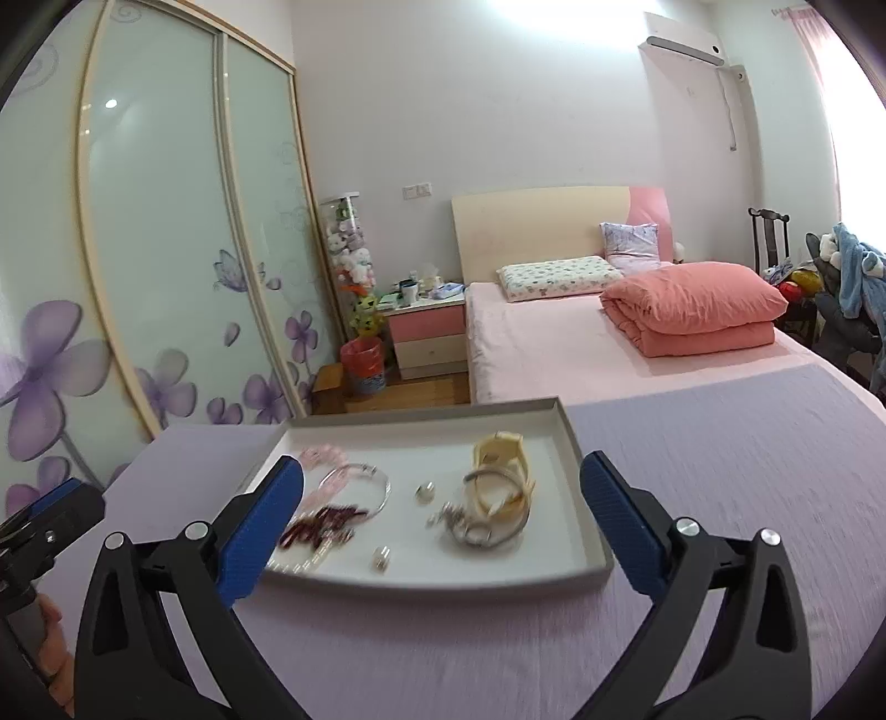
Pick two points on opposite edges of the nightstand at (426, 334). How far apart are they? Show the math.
True span ≈ 47.0 cm
Endpoints: (422, 298), (432, 375)
Apparent span = sqrt((432 - 422)^2 + (375 - 298)^2) = 78 px
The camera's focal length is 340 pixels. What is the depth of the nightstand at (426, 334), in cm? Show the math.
Depth = focal length * true span / apparent span = 340 * 47.0 / 78 = 204.9 cm
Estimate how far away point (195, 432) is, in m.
0.452
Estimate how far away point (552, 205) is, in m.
1.878
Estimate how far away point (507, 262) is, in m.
2.030
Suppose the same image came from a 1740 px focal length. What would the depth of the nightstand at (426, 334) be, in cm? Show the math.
Depth = focal length * true span / apparent span = 1740 * 47.0 / 78 = 1048.5 cm
